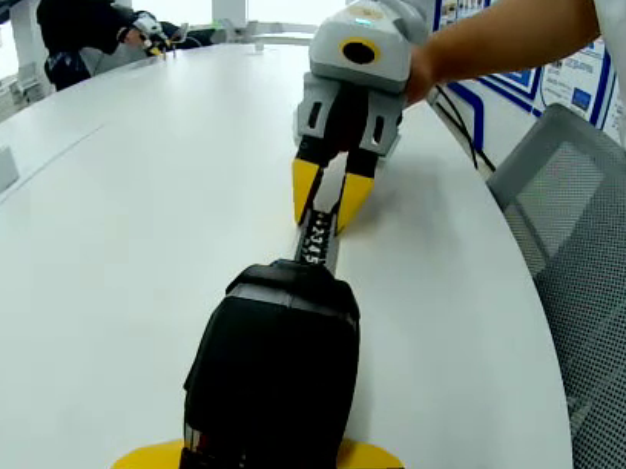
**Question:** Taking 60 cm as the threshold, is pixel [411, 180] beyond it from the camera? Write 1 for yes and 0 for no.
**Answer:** 0

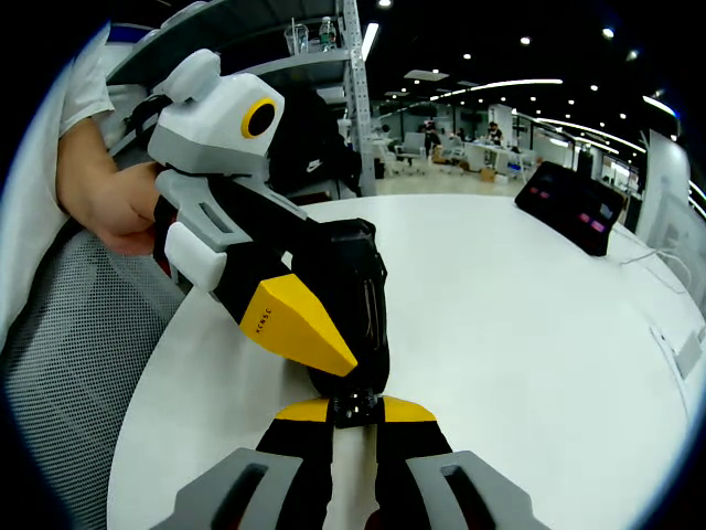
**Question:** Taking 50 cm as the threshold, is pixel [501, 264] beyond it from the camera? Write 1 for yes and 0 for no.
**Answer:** 0

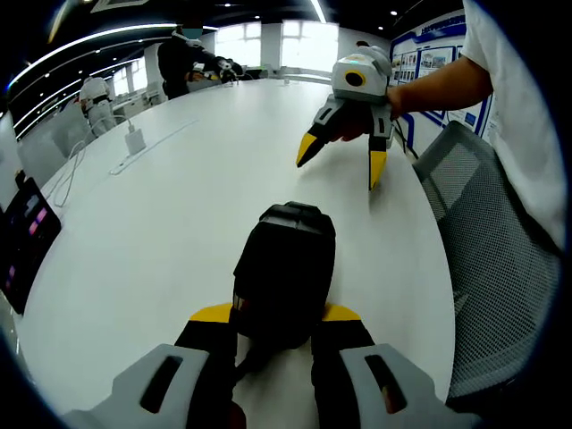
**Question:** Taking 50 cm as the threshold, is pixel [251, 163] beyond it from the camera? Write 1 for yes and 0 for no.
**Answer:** 0

